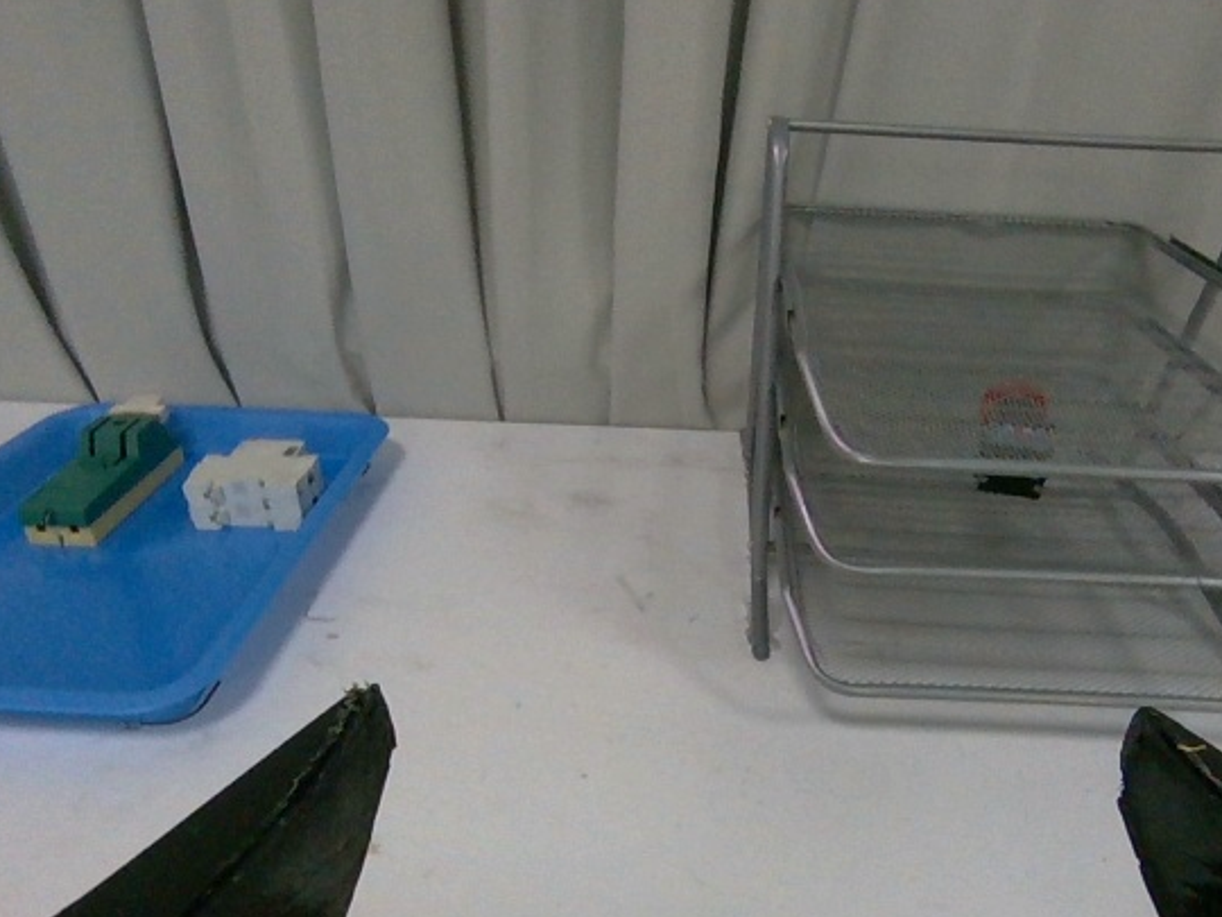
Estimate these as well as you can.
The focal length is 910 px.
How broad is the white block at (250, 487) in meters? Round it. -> roughly 0.08 m
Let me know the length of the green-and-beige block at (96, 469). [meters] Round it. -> roughly 0.12 m
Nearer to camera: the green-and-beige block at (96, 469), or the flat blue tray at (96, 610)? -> the flat blue tray
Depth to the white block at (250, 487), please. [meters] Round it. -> roughly 0.58 m
